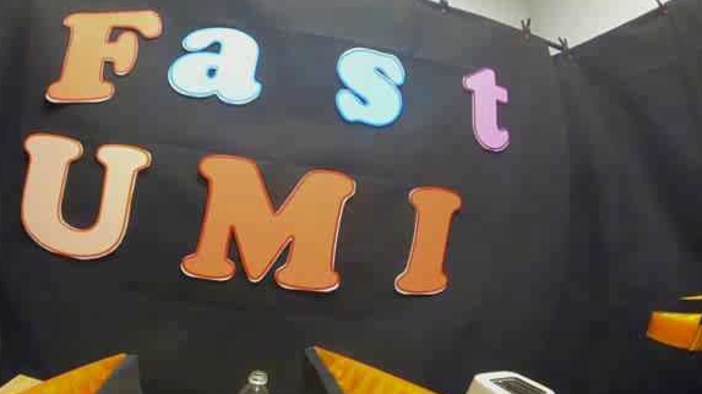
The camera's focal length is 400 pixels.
> nearer the camera? the surface at (132,211) or the surface at (488,140)
A: the surface at (132,211) B: the surface at (488,140)
A
> What distance separates the surface at (501,297) from the camera?
A: 1066 mm B: 1755 mm
A
> In terms of distance to the camera, which is greater: the surface at (450,184) or the surface at (142,323)?
A: the surface at (450,184) B: the surface at (142,323)
A
> Estimate the camera's range to the surface at (433,236).
A: 365 mm B: 997 mm C: 603 mm
B
> Now find how far the surface at (142,323) is from the surface at (488,140).
A: 5013 mm B: 2294 mm C: 1049 mm D: 480 mm
C
> What's the depth of the surface at (453,257) in this frame?
A: 1019 mm B: 2156 mm
A
